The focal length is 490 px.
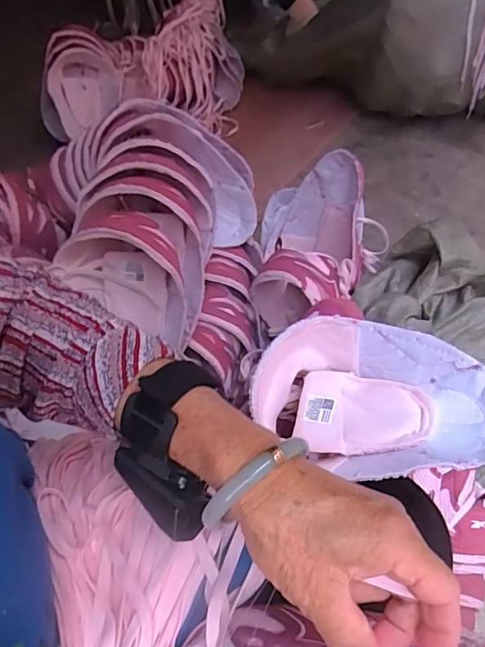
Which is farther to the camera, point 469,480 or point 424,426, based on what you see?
point 469,480

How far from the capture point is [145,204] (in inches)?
24.46

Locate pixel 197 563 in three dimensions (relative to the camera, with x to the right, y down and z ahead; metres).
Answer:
(-0.029, 0.156, 0.298)

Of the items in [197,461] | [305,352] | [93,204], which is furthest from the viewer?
[93,204]

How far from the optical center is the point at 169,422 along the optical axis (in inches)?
9.91

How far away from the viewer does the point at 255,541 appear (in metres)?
0.215

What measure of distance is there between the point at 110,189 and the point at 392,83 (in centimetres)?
92.0

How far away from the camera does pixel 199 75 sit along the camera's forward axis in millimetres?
1358

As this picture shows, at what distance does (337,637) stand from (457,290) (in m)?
0.565

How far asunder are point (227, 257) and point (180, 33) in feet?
2.969

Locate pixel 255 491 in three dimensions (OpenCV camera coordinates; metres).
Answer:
(0.006, 0.080, 0.218)

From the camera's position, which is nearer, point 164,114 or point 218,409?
point 218,409

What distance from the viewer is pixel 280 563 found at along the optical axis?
207 millimetres

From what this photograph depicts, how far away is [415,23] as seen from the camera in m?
1.087

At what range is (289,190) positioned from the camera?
0.818 meters

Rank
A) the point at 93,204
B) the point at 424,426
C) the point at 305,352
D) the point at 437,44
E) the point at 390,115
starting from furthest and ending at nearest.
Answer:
1. the point at 390,115
2. the point at 437,44
3. the point at 93,204
4. the point at 305,352
5. the point at 424,426

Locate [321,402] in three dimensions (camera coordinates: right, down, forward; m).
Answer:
(0.072, 0.073, 0.427)

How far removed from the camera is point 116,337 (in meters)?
0.281

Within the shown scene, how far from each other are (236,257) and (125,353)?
1.541ft

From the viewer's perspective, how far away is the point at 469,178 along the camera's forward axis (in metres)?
1.199

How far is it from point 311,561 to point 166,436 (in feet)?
0.320

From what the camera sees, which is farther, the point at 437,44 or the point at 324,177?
the point at 437,44

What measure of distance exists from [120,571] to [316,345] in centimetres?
24.7
